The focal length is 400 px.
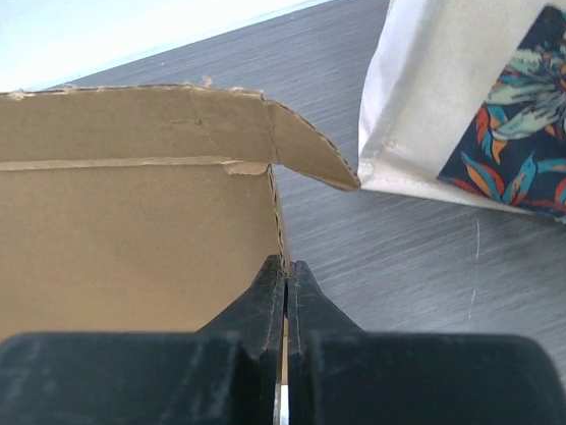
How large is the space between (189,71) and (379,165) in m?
0.233

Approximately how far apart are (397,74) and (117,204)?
17.0 centimetres

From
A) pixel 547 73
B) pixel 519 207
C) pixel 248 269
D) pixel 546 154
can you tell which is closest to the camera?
pixel 248 269

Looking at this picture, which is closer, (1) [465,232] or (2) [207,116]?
(2) [207,116]

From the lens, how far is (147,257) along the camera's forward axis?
0.526 feet

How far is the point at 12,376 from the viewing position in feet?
0.107

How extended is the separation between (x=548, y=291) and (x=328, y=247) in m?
0.145

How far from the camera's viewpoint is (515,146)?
0.744ft

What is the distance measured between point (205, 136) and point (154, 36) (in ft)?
1.353

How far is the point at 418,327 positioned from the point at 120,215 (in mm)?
193

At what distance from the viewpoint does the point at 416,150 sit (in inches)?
10.40

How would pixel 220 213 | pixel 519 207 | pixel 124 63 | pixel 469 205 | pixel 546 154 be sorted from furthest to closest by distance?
pixel 124 63 > pixel 469 205 > pixel 519 207 > pixel 546 154 > pixel 220 213

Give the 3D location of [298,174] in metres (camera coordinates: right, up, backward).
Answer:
(0.013, 0.031, -0.326)

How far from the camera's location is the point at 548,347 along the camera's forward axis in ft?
0.756

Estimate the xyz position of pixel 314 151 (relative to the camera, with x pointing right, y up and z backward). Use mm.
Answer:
(9, 17, -110)

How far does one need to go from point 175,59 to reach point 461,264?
347 millimetres

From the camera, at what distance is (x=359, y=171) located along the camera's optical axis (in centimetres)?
30.2

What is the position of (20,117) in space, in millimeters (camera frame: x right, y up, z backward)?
(-72, 26, -111)

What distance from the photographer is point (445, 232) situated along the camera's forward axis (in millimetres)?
279

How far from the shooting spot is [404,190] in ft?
0.974

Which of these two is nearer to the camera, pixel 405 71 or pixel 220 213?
pixel 220 213

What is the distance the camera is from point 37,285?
175mm

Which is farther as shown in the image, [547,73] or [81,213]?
[547,73]
